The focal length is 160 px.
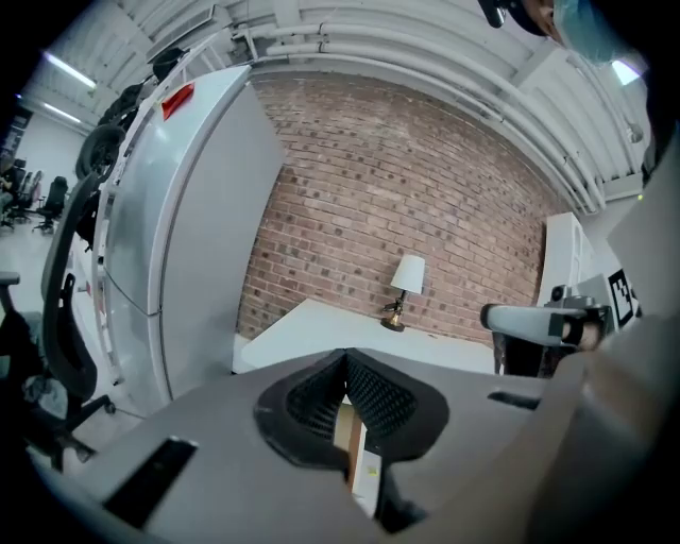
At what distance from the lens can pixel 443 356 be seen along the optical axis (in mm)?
602

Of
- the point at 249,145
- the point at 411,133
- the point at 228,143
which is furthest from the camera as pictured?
the point at 411,133

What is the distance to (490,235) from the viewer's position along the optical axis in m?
0.864

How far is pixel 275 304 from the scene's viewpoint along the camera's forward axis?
2.945 feet

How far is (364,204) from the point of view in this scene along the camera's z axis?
2.858 ft

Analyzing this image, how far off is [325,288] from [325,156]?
2.629 feet

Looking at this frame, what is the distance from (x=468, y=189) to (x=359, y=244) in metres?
0.858

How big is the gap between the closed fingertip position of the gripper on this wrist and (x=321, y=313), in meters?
0.644

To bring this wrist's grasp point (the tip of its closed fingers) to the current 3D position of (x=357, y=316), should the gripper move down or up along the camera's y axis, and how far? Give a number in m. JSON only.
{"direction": "down", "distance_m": 0.194}

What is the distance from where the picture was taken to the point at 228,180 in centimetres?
48.4

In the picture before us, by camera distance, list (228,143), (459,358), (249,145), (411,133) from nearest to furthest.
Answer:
(228,143) → (249,145) → (459,358) → (411,133)

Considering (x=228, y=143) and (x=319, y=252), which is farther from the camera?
(x=319, y=252)

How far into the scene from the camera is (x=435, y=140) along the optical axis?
84.3 centimetres

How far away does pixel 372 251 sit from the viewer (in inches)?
34.66

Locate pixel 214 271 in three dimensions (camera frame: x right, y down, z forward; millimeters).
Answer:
(-535, 2, 569)

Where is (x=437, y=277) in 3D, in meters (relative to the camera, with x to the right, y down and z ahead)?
(0.572, 0.041, 0.881)

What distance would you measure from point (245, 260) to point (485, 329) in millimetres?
1619

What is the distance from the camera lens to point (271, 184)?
2.556ft

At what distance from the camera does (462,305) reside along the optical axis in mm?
885

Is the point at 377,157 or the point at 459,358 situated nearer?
the point at 459,358

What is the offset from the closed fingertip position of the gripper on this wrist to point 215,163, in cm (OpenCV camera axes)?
(-42.7, -41.1, 27.9)

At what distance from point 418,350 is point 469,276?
0.632 m

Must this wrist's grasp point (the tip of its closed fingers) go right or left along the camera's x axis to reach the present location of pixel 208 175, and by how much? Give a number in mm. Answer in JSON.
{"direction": "left", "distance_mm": 442}

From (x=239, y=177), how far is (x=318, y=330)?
26.78 inches

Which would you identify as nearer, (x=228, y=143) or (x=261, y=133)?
(x=228, y=143)

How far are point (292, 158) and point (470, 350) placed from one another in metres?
1.575

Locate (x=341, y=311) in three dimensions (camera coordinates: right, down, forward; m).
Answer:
(-0.002, 0.219, 0.842)
